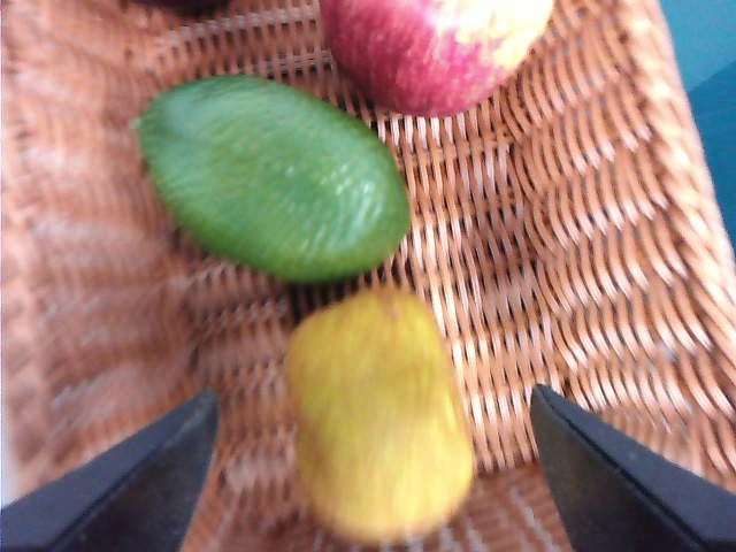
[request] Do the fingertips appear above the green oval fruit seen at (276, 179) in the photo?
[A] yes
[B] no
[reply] B
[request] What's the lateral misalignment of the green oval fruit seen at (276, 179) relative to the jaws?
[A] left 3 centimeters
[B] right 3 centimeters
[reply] A
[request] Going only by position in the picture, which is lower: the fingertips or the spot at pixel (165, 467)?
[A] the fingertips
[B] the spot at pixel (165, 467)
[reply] B
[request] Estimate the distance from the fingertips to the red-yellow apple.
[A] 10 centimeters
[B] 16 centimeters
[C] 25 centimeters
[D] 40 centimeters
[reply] A
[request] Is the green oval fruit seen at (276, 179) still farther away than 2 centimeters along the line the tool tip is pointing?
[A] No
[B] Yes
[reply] B
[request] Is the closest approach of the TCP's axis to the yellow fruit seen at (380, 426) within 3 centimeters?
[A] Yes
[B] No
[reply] A
